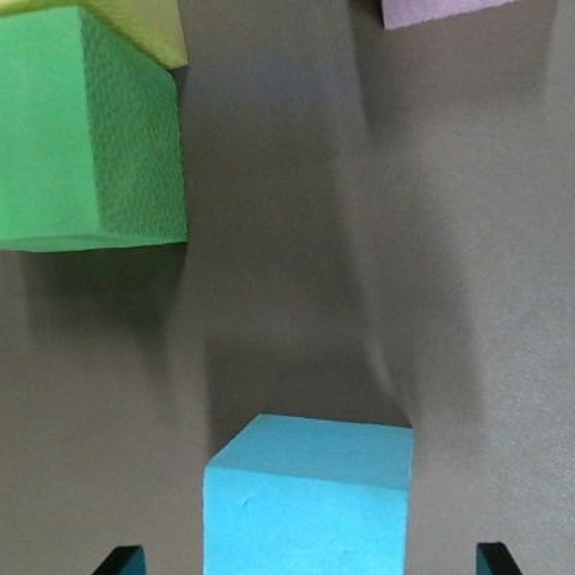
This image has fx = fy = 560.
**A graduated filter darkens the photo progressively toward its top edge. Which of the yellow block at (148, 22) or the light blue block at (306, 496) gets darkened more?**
The yellow block

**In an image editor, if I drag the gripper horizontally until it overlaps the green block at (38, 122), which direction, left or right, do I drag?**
Left

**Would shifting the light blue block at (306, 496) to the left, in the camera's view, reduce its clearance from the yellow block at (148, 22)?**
Yes

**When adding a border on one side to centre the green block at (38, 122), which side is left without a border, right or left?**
Right

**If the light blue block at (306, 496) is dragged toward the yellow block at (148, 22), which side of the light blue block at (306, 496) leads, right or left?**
Left

